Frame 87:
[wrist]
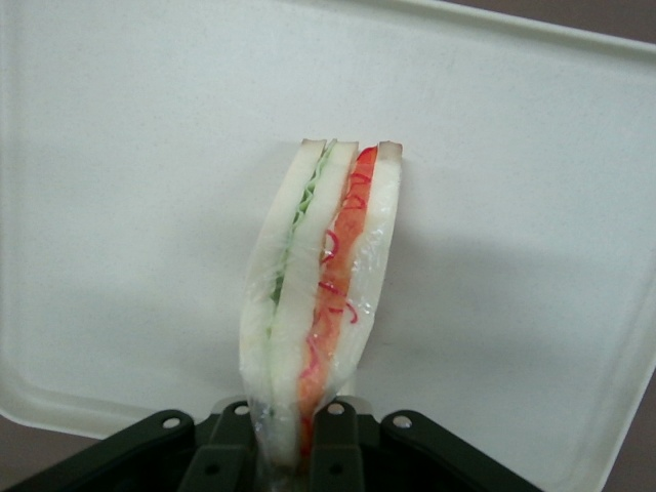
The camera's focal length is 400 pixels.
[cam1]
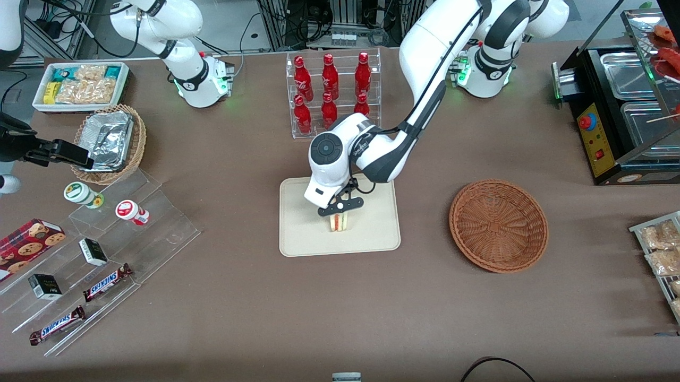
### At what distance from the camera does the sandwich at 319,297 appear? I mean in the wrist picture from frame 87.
5.1 in

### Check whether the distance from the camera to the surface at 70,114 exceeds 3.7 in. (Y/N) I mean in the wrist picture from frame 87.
Y

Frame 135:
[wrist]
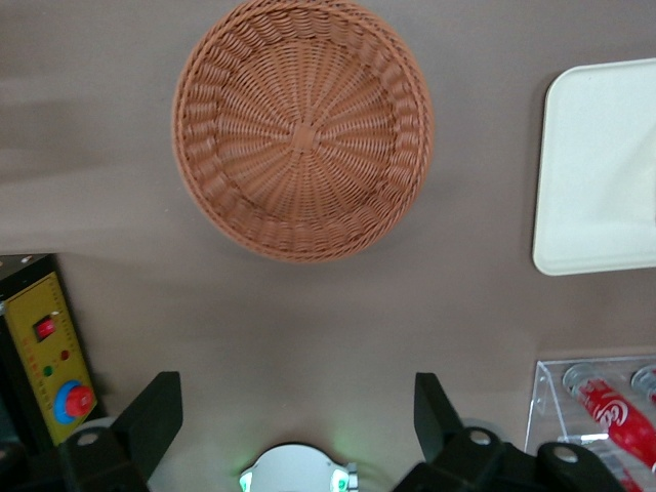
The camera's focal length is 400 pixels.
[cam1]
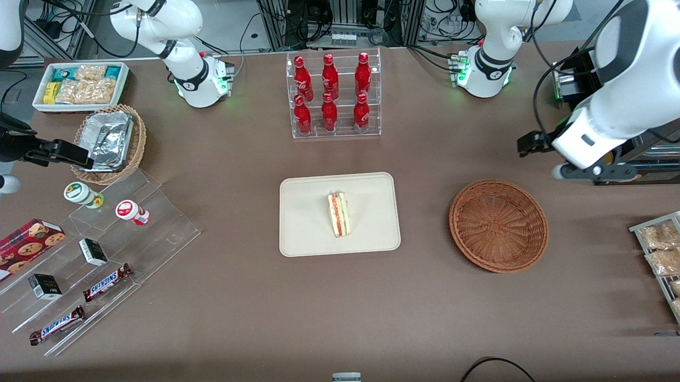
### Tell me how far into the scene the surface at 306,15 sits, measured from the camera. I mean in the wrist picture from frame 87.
7.5 in

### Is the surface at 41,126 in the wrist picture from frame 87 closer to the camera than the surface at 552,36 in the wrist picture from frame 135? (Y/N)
Y

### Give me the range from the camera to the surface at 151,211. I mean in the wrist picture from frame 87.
8.5 in

